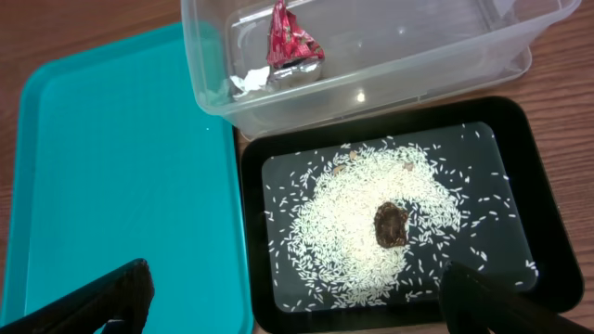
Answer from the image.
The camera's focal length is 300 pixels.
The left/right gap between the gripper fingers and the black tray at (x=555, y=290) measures 0.22 m to the right.
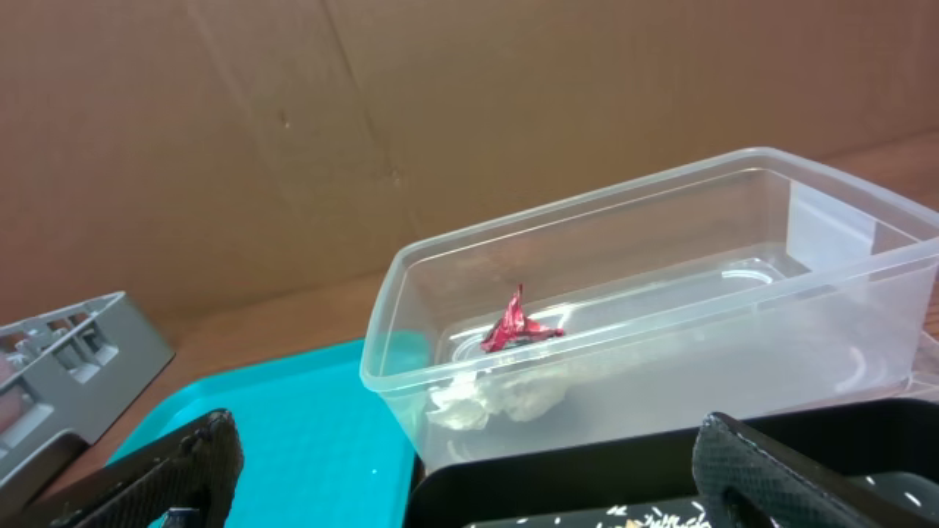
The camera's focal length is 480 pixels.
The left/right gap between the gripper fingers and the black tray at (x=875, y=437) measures 0.20 m to the right.
